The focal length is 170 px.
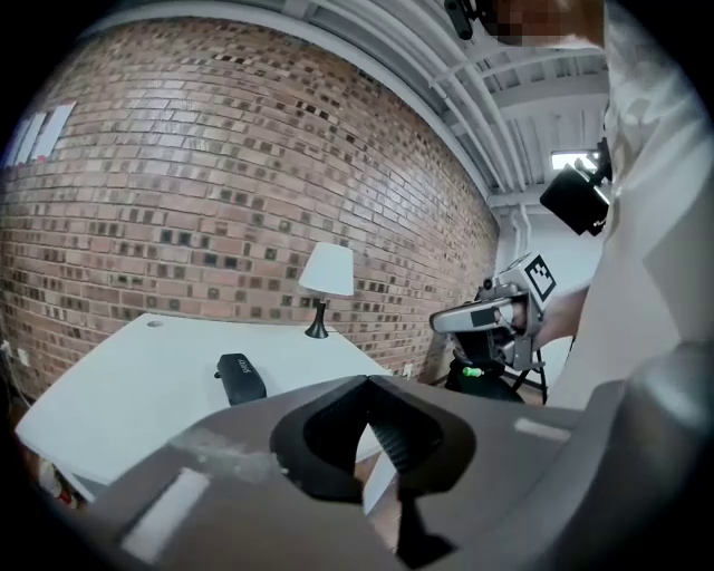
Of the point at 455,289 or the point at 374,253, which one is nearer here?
the point at 374,253

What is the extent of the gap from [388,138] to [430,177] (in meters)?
0.427

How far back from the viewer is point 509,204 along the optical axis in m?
1.747

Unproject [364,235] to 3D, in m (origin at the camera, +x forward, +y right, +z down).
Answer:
(0.822, 0.016, -0.268)

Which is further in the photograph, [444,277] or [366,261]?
[444,277]

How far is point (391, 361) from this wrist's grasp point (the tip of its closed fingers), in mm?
1112

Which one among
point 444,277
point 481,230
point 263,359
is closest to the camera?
point 263,359

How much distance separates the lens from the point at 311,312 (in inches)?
29.05

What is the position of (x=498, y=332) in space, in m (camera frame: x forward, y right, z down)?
(0.188, 0.186, 0.059)

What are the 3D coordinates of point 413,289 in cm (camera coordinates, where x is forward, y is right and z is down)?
(110.2, 35.1, 0.2)

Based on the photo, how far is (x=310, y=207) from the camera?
2.142ft

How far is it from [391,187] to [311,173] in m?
0.461

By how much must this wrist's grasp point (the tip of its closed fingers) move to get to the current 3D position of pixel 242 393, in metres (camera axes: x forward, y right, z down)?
(0.105, -0.200, 0.116)

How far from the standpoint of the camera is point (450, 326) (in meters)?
0.192

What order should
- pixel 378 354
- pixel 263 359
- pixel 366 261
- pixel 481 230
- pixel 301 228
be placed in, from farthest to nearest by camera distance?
1. pixel 481 230
2. pixel 378 354
3. pixel 366 261
4. pixel 301 228
5. pixel 263 359

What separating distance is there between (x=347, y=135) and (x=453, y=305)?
1.577m

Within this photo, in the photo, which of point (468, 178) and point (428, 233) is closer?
point (428, 233)

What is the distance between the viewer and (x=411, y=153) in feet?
3.020

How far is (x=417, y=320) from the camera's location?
1.193m

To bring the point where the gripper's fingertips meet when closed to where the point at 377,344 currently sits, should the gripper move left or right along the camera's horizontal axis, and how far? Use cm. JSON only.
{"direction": "right", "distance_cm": 9.3}

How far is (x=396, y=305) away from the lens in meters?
1.035

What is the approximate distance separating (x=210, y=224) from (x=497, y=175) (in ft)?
9.170

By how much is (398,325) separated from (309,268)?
732 millimetres

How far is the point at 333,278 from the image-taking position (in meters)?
0.556

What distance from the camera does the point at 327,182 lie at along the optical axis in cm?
66.9

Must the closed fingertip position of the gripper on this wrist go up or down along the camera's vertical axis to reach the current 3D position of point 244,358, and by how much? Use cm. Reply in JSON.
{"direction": "down", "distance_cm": 9.0}

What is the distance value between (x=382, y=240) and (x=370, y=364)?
2.089ft
